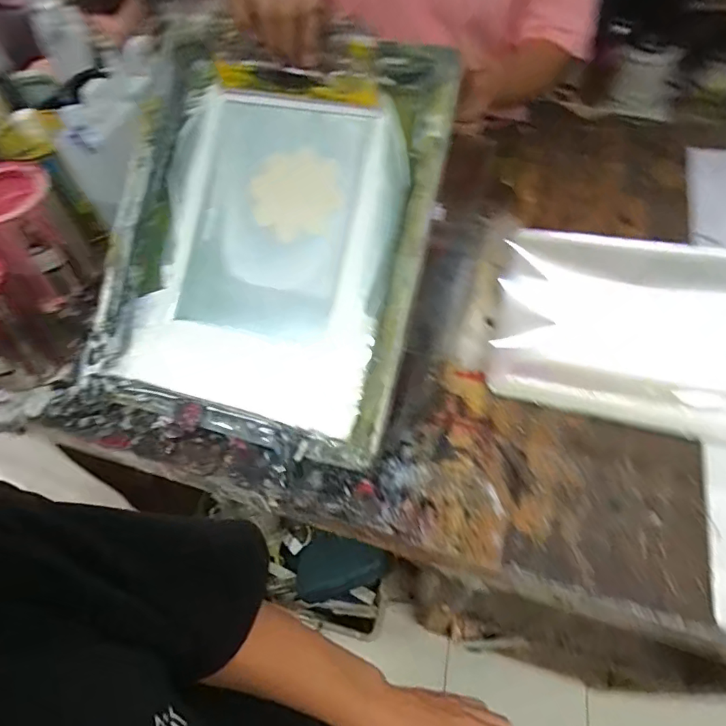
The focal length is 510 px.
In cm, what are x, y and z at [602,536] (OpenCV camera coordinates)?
(23.9, 17.2, 51.1)

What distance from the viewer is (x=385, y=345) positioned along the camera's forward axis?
0.526m

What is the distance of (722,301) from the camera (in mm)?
615

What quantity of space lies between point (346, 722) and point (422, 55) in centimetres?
64.4

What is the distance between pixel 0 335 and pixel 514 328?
0.613 m

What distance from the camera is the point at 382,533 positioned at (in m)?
0.535

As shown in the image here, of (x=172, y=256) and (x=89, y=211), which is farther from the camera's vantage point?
(x=89, y=211)

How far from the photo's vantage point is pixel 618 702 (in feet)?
3.634

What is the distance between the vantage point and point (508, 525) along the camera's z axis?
0.520m

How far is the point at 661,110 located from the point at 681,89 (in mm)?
76

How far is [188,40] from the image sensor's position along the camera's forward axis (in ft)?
2.108

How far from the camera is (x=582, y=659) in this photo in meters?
0.781

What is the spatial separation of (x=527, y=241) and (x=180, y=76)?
19.88 inches

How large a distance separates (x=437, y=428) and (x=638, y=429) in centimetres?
22.0

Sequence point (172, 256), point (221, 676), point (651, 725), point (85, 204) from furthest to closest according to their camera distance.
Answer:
point (651, 725) > point (85, 204) > point (172, 256) > point (221, 676)

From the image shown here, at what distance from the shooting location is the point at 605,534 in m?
0.512

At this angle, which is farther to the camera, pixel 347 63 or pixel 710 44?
pixel 710 44

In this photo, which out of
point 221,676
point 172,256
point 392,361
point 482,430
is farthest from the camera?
point 172,256

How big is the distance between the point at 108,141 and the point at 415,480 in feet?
1.864

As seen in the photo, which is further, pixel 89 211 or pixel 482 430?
pixel 89 211

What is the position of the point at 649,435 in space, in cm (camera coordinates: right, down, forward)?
(31.4, 8.0, 56.3)

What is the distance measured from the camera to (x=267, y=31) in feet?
1.791

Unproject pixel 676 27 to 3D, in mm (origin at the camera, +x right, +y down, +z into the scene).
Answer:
(911, -976, 1493)
